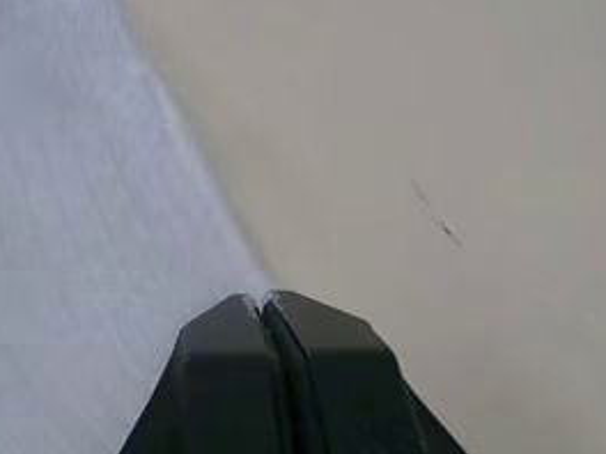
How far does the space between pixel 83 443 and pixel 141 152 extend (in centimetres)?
3.6

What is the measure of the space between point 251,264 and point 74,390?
0.03 metres

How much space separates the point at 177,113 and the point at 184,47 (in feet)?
0.06

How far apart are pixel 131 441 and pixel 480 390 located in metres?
0.05

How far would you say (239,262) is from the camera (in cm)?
10.6

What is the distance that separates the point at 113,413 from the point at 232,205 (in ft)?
0.10

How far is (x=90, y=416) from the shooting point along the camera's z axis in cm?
9.7

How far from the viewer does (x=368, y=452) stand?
0.07 meters

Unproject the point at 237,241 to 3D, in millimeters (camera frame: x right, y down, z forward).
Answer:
(-8, 2, 108)

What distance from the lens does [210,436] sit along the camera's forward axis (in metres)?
0.07

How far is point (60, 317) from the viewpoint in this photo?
10.1cm

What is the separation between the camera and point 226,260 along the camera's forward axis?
0.11 m

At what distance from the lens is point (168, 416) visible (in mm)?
71

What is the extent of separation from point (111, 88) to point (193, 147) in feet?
0.04

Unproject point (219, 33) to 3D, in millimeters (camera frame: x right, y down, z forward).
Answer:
(-13, -28, 131)

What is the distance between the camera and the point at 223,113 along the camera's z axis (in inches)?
4.85

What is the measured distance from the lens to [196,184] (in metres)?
0.11

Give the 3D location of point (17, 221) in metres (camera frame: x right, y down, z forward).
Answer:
(-0.035, -0.001, 0.106)
